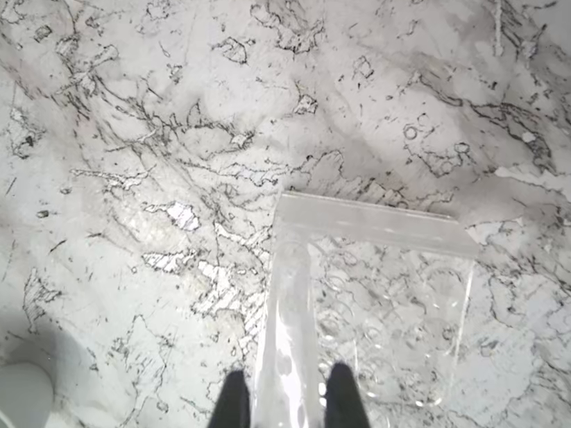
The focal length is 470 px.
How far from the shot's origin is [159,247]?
0.223m

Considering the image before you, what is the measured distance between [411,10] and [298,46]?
0.049m

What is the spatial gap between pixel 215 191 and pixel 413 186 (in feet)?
0.288

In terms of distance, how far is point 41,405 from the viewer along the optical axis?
23.5 centimetres

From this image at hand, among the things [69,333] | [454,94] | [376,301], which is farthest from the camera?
[69,333]

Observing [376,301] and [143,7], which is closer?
[143,7]

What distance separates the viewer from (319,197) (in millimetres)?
209

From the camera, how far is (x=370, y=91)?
19.4 centimetres

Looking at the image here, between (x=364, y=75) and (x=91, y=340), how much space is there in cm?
17.7

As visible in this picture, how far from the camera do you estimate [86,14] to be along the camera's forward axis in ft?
0.647

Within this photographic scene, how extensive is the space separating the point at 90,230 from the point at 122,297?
3.4 centimetres

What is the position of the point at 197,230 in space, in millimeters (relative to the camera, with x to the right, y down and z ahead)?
(-41, 5, 219)

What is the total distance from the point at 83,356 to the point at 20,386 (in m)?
0.028

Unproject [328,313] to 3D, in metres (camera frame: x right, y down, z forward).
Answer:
(0.019, 0.040, 0.220)

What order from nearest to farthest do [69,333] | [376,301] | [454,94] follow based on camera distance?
1. [454,94]
2. [376,301]
3. [69,333]

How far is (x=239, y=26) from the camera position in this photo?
192mm

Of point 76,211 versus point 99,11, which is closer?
point 99,11

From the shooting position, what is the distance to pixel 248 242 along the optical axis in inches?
8.57

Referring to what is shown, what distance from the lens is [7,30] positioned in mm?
202

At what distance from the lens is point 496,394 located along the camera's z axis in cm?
22.5

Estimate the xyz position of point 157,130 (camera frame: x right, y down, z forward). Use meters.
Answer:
(-0.059, -0.037, 0.208)

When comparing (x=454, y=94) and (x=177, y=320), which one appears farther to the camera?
(x=177, y=320)

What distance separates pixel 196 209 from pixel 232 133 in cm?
3.7
